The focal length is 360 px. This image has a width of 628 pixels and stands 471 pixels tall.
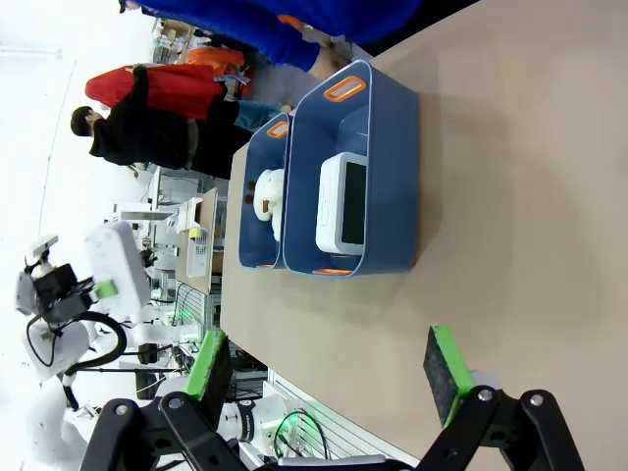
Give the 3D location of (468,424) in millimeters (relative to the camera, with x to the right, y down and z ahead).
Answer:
(40, 48, 79)

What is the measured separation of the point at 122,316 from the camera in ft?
1.54

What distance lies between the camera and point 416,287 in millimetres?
435

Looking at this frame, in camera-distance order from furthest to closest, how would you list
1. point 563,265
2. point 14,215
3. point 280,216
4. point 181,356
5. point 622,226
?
point 14,215 > point 181,356 > point 280,216 > point 563,265 > point 622,226

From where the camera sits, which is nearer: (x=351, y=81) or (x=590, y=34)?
(x=590, y=34)

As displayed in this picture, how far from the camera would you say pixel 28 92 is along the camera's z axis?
3065 millimetres

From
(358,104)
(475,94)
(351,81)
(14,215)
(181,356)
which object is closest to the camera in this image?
(475,94)

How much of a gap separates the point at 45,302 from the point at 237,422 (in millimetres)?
646

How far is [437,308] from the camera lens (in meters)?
0.40

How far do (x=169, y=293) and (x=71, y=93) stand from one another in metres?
2.76

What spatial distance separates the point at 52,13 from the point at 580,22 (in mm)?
5304

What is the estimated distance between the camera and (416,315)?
0.43 meters

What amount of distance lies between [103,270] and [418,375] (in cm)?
45.1

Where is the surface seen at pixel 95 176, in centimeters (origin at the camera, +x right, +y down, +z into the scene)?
(-253.9, -75.7, 353.0)

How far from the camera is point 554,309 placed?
275mm

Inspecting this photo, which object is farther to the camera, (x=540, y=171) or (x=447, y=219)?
(x=447, y=219)

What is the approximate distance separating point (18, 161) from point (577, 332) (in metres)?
4.74

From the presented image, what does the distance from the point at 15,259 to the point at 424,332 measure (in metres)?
4.36

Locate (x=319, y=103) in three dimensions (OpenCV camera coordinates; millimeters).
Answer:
(6, -222, 543)

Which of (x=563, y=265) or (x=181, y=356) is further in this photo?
(x=181, y=356)

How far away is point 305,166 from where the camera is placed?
56.4 cm

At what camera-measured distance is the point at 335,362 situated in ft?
1.85

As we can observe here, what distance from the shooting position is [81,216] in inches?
134.94
